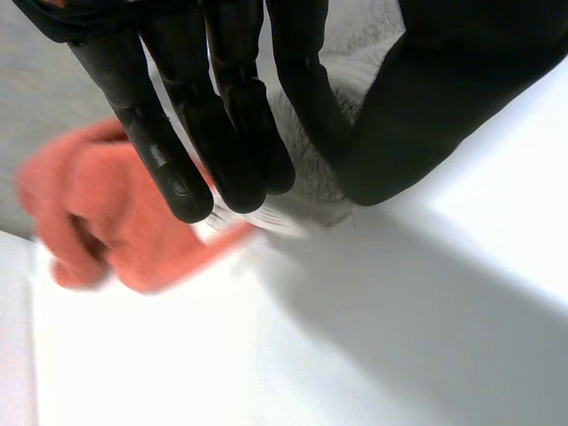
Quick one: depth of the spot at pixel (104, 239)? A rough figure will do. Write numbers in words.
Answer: Twelve inches.
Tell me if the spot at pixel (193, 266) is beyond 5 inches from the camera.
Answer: Yep.
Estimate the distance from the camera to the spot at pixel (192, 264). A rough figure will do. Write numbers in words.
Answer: Twelve inches.
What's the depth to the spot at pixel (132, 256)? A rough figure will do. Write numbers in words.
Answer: Twelve inches.
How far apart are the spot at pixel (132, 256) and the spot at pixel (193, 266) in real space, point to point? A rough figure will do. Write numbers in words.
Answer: Two inches.
